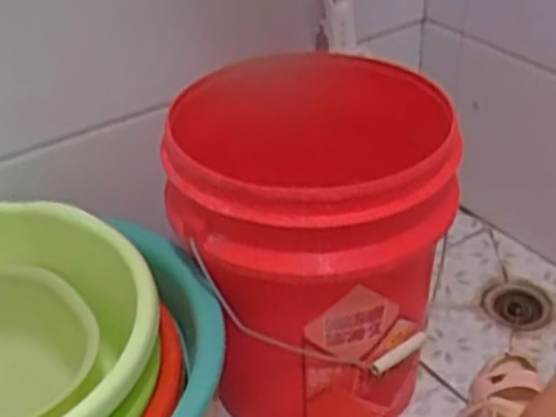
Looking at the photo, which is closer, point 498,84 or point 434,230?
point 434,230

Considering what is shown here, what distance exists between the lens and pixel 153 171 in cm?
96.3

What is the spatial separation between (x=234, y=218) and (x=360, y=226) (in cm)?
12.0

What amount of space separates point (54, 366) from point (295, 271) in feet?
1.051

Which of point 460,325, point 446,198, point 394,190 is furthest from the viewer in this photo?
point 460,325

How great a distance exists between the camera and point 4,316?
89.3cm

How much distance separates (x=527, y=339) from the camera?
1.113m

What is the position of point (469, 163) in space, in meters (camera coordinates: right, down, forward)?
(0.331, -0.078, 1.336)

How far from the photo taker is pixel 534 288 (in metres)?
1.200

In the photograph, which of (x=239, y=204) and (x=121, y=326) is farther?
(x=121, y=326)

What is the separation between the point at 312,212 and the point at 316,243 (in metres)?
0.036

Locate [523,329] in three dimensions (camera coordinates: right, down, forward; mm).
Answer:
(364, 179, 1141)

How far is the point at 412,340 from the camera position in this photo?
87.8 cm

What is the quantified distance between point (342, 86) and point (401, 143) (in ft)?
0.333

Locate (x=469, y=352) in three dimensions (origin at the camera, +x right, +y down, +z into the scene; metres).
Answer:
(0.268, 0.202, 1.081)

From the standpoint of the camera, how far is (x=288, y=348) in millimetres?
820

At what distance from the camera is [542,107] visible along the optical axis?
1170 mm

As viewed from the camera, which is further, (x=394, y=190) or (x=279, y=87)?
(x=279, y=87)

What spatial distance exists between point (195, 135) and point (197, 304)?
20.6 cm

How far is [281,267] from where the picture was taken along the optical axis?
763 mm

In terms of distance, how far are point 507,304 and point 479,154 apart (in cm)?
27.1

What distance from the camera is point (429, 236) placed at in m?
0.804

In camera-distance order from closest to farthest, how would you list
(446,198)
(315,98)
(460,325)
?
1. (446,198)
2. (315,98)
3. (460,325)
